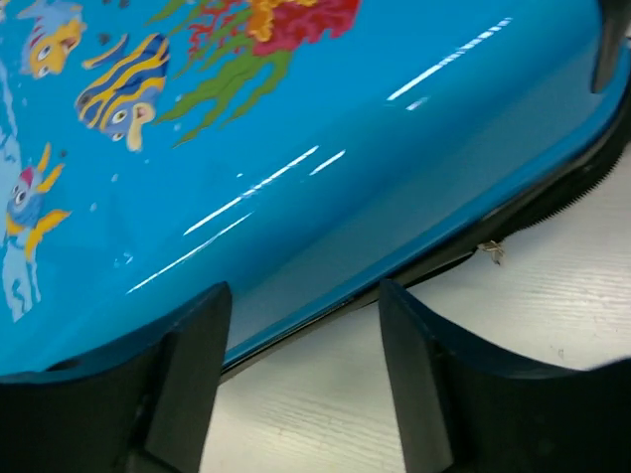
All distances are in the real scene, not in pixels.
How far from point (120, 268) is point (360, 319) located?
22.4 centimetres

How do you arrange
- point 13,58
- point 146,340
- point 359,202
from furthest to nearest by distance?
point 13,58 → point 359,202 → point 146,340

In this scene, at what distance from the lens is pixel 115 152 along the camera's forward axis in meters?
0.180

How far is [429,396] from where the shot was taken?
0.270 feet

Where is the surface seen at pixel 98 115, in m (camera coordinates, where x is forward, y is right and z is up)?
(0.193, -0.107, 0.059)

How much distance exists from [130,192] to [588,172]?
217 mm

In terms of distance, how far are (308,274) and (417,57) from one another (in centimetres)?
9.2

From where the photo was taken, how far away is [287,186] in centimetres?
13.8

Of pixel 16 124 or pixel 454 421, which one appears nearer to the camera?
pixel 454 421

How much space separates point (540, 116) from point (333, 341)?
0.250 meters

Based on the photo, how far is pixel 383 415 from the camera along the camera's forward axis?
1.034 ft

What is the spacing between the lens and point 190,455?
0.332 feet

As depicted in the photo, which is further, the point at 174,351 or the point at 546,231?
the point at 546,231

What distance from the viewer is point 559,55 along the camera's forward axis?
13.3 cm

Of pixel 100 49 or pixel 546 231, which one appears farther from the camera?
pixel 546 231

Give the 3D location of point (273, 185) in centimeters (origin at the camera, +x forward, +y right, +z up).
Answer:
(13.8, -1.5, 1.8)

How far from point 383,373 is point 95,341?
0.750 ft

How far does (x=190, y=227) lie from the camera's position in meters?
0.146

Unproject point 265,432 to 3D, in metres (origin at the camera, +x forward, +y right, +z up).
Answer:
(0.354, -0.045, -0.179)

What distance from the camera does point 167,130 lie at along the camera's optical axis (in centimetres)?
17.0

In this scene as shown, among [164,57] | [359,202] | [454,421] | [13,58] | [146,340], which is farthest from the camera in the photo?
[13,58]

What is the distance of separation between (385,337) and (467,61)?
0.320ft

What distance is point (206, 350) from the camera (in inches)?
4.50
